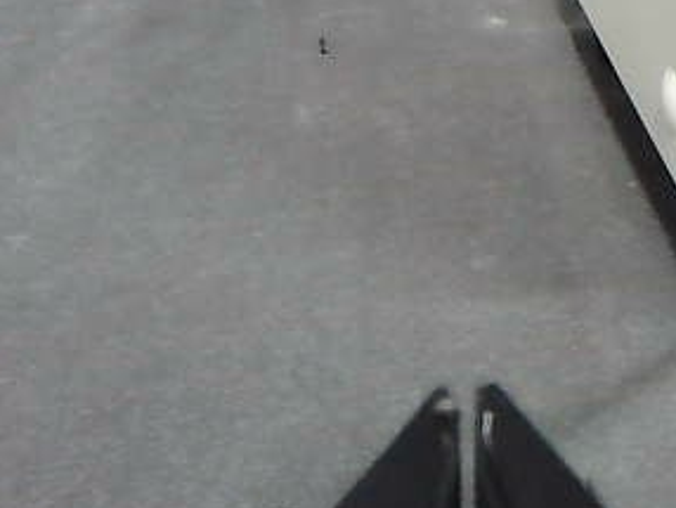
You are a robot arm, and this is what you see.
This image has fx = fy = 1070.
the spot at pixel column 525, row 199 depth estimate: 35.5 cm
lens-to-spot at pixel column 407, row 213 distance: 35.6 cm
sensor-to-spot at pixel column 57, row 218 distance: 37.4 cm
